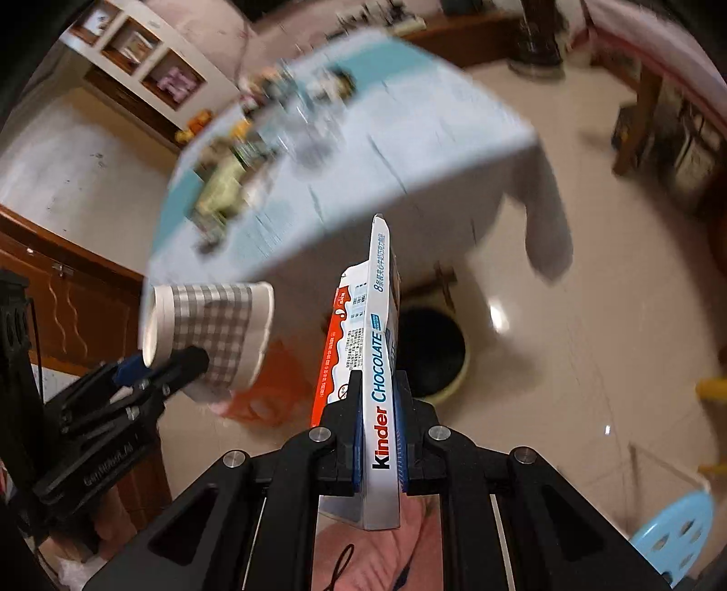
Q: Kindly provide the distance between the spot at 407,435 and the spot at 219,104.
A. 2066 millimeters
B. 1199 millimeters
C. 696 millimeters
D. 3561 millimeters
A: A
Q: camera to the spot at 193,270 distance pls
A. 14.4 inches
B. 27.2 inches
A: A
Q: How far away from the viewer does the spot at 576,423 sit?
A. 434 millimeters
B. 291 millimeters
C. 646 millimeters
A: C
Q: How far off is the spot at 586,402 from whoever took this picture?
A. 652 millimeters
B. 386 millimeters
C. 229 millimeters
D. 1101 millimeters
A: A
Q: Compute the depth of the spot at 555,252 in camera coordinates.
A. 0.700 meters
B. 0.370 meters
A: B
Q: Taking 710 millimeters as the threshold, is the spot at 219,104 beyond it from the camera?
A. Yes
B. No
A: A
